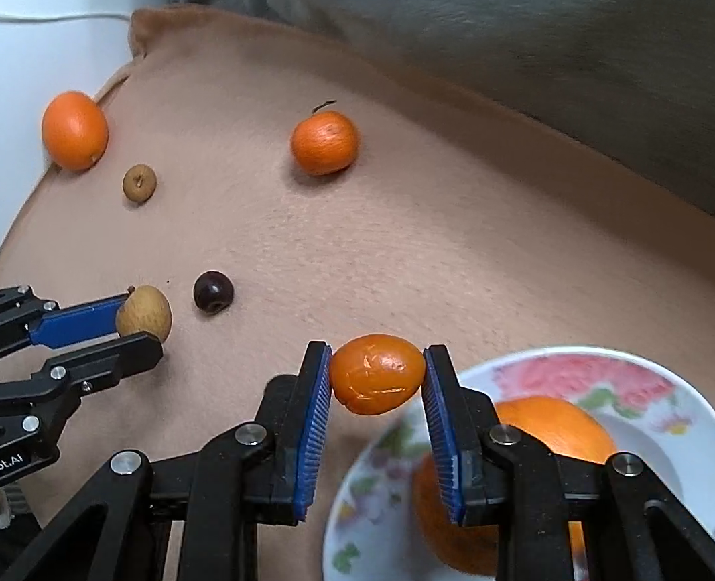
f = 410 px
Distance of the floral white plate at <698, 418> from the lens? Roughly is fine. about 118 millimetres
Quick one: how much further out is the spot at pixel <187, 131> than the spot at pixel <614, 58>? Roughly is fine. about 170 millimetres
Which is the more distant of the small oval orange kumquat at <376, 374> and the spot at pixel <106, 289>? the spot at pixel <106, 289>
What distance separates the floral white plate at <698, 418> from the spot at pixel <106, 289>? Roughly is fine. about 347 millimetres
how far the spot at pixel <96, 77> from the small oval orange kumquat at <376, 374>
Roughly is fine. about 395 millimetres
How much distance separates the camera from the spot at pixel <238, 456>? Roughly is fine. about 74 millimetres
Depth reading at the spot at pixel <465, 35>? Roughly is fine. about 140 millimetres
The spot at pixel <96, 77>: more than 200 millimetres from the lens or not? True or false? true
